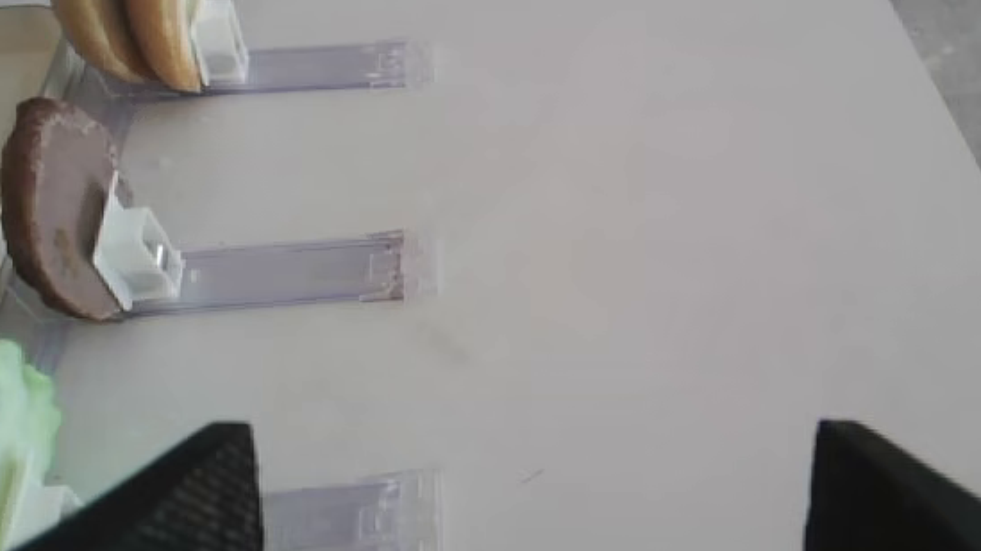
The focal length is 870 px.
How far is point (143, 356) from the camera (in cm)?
34.3
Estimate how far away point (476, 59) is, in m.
0.464
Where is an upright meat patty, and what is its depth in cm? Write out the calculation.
Position in the image: (58, 204)
Edge pixels: (54, 98), (62, 311)
Apparent span = √((62 - 54)² + (311 - 98)²) = 213 px
True span ≈ 7.7 cm
Depth = focal length × true span / apparent span = 870 × 7.7 / 213 = 31.5 cm
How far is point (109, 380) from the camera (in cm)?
33.6
